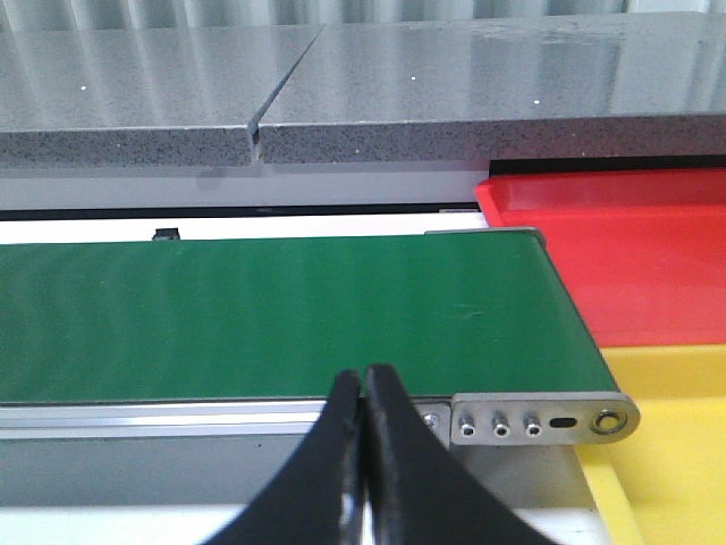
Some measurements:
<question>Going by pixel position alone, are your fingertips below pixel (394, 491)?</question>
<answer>no</answer>
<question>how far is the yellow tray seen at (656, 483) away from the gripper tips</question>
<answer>0.238 metres</answer>
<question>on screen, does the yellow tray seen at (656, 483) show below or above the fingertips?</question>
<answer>below</answer>
